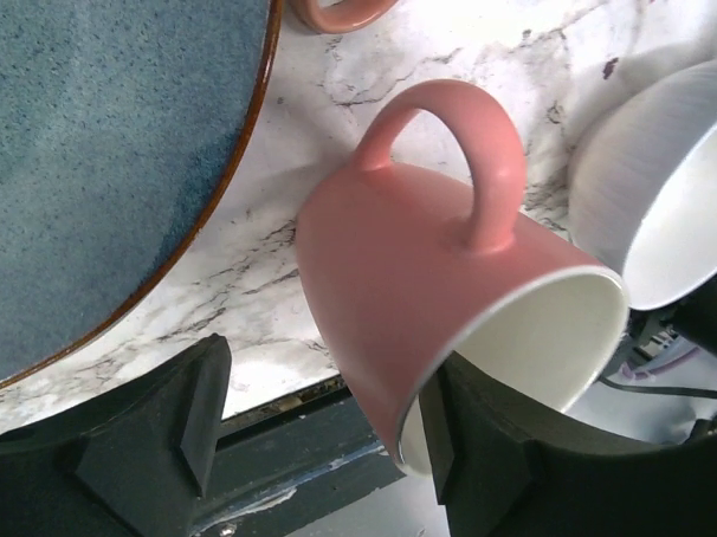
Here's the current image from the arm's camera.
Q1. How far left or right of the fingertips is the pink mug at pixel [344, 17] (centimeters)?
A1. Probably 0.8 centimeters to the right.

Q2. Should the end effector go left or right so it's aligned with the lettered salmon mug at pixel [424, 265]?
A2. I'm going with right.

Q3. Which way to the white bowl at pixel [644, 162] from the tool tip, left or right?
A3. Right!

Q4. With 20 centimeters more along my pointing direction, would I still be short of the white bowl at pixel [644, 162]? Write 1 for yes and 0 for no.
A4. 0

